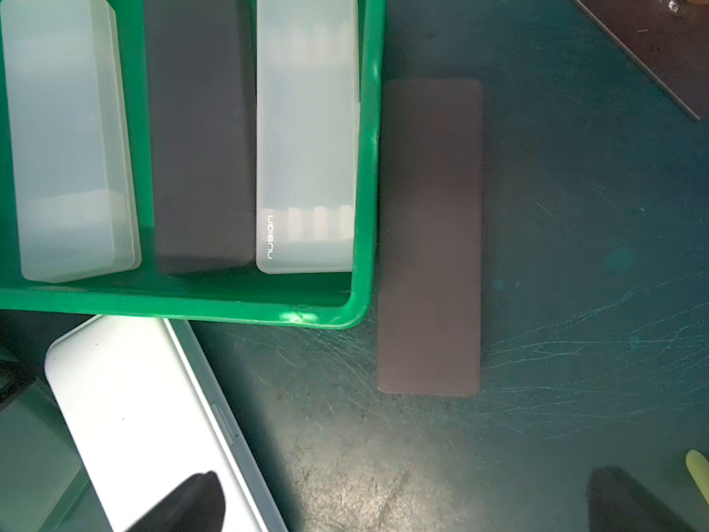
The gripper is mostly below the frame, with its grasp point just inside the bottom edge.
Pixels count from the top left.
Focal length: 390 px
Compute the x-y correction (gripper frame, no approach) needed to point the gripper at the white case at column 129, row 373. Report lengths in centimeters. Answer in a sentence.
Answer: To line the gripper up with the white case at column 129, row 373 in its own frame, it should move 18 centimeters to the left and 8 centimeters down.
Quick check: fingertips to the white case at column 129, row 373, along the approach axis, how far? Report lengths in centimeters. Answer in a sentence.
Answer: To be level with the white case at column 129, row 373, the gripper must still advance 14 centimeters.
